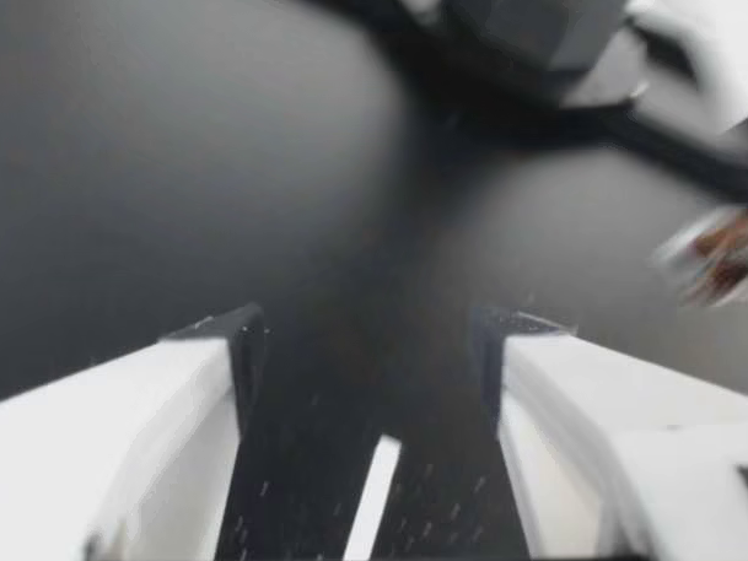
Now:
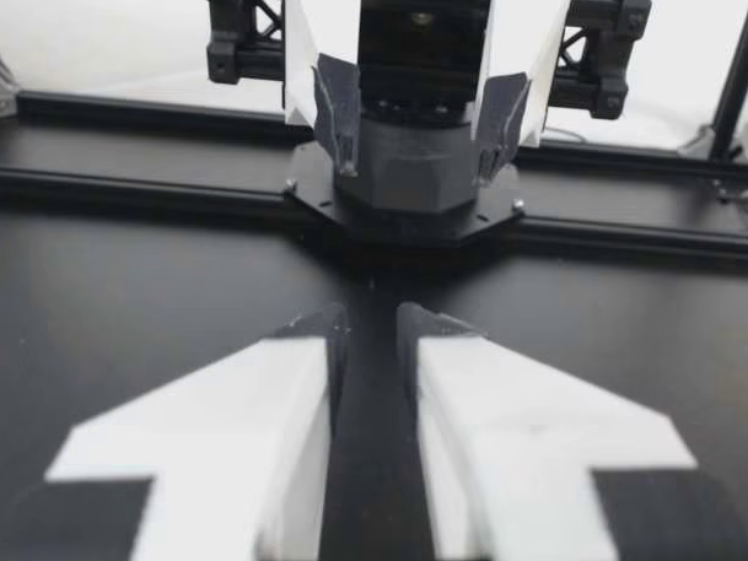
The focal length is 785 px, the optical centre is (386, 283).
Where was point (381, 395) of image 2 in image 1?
[433, 249]
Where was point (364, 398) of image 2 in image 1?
[414, 245]
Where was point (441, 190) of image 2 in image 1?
[563, 41]
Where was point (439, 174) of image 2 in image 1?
[568, 23]
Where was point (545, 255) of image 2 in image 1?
[643, 157]
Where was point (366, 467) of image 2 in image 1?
[399, 324]
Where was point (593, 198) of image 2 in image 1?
[708, 112]
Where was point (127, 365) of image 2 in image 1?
[158, 114]
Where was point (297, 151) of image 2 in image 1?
out of view
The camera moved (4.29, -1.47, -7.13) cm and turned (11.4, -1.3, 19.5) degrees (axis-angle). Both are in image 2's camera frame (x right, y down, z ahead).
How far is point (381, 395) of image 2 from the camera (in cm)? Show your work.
In image 1: (433, 249)
Lens distortion: small
With the camera's turn undone = (433, 249) rotated by (-11.4, 1.3, -19.5) degrees = (464, 386)
Parallax in x = 464 - 381 = 83 px
Pixels from centre = 464 - 386 = 78 px
Depth = (focal length * move right - pixels from centre * move ahead) / parallax = (785 * 4.29 - 78 * (-7.13)) / 83 = (3367.65 - (-556.14)) / 83 = 3923.79 / 83 = 47.3 cm
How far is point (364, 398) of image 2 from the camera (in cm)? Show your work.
In image 1: (414, 245)
Lens distortion: small
With the camera's turn undone = (414, 245) rotated by (-11.4, 1.3, -19.5) degrees = (444, 389)
Parallax in x = 444 - 364 = 80 px
Pixels from centre = 444 - 386 = 58 px
Depth = (focal length * move right - pixels from centre * move ahead) / parallax = (785 * 4.29 - 58 * (-7.13)) / 80 = (3367.65 - (-413.54)) / 80 = 3781.19 / 80 = 47.3 cm
